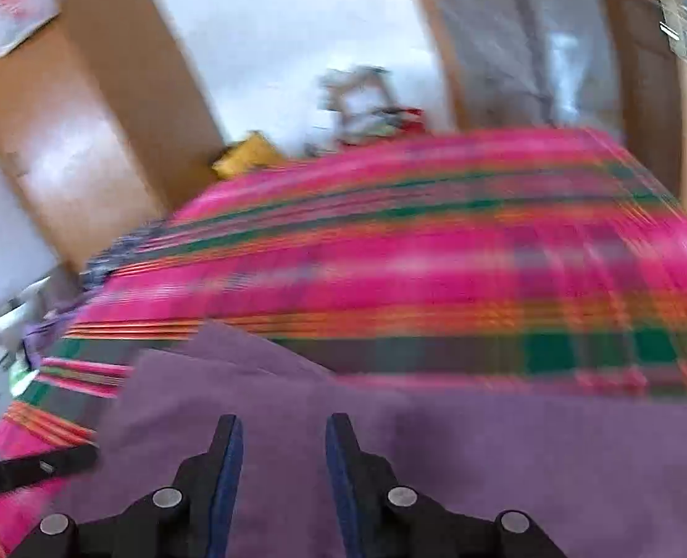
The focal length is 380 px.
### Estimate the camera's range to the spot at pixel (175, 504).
The estimated depth of the spot at pixel (175, 504) from the camera is 2.5 inches.

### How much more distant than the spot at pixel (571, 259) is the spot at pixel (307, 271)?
Seen from the camera, the spot at pixel (307, 271) lies further off than the spot at pixel (571, 259) by about 3.6 inches.

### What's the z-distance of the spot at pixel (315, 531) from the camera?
The spot at pixel (315, 531) appears at a camera distance of 5.7 inches.

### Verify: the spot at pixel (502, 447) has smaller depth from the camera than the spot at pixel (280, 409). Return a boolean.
True

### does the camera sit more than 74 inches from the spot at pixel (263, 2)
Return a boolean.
False

